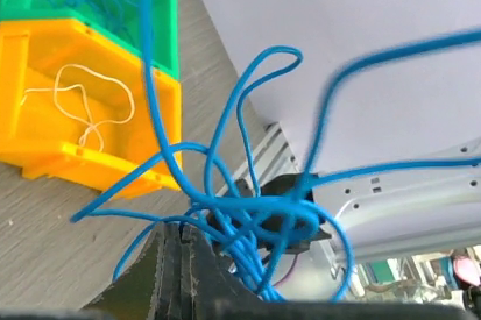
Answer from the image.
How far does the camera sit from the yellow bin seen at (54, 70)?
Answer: 42.6 cm
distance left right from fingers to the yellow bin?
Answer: 12.0 cm to the left
